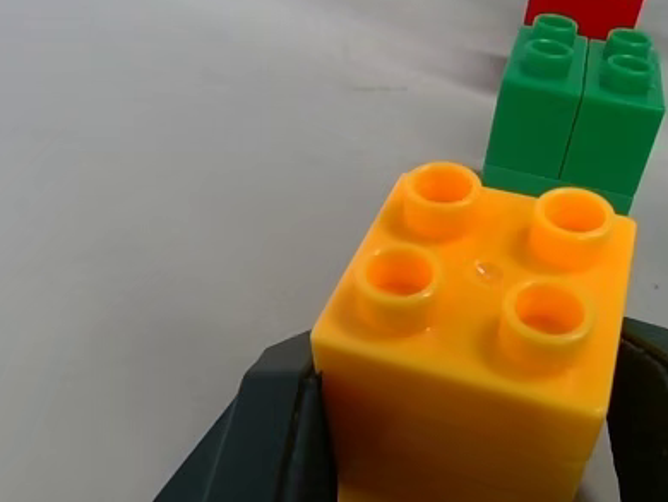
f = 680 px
**nearer the camera? pixel (316, 446) or pixel (471, 95)**
pixel (316, 446)

**Does pixel (7, 405) sit beyond the 5 centimeters mark from the camera?**
yes

**Need depth of pixel (434, 396) from the camera. I need it in cm. No need to be exact. Number only.**
7

**Which would the camera see as farther away: pixel (423, 179) or pixel (658, 98)?**
pixel (658, 98)

**How far does the camera sit from pixel (64, 386), in cm? No need to be exact. Number only.**
11

